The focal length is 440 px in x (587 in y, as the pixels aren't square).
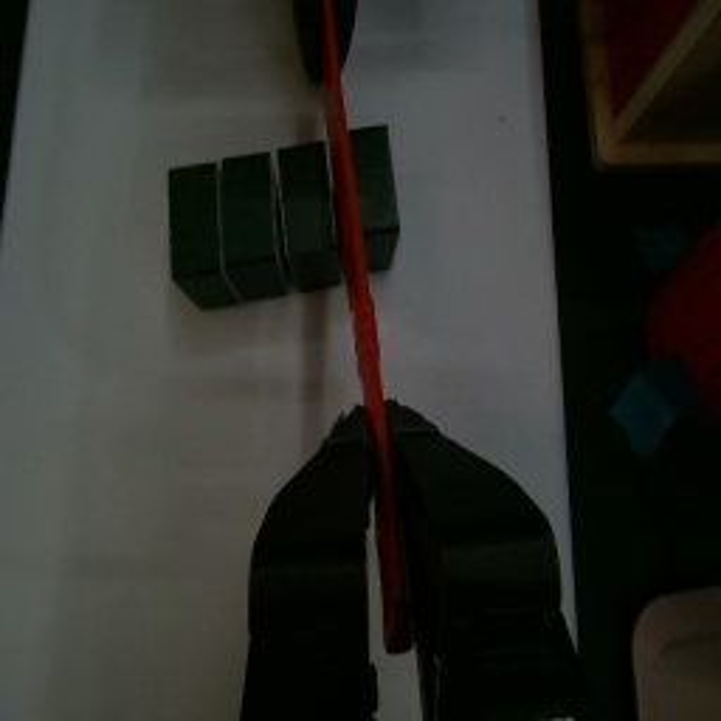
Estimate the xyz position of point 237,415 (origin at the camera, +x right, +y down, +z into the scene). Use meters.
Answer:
(-0.056, 0.018, 0.196)

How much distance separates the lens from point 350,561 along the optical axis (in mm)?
71

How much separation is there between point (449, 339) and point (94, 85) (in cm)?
19.8

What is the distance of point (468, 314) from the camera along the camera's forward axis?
203 mm

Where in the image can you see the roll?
(254, 226)

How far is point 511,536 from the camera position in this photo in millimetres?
73

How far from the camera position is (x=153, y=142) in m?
0.213

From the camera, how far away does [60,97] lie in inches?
8.47

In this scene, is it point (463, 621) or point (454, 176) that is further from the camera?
point (454, 176)

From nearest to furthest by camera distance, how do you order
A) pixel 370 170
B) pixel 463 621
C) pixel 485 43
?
1. pixel 463 621
2. pixel 370 170
3. pixel 485 43

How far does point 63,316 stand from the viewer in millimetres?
200

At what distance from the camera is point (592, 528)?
0.625ft

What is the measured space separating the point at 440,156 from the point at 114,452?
18.2cm

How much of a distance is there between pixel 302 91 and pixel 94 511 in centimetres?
17.5

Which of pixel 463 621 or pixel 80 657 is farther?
pixel 80 657

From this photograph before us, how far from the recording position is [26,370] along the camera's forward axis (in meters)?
0.196

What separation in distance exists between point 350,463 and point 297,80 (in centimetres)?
17.6

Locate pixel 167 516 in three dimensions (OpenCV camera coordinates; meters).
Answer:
(-0.084, 0.050, 0.189)
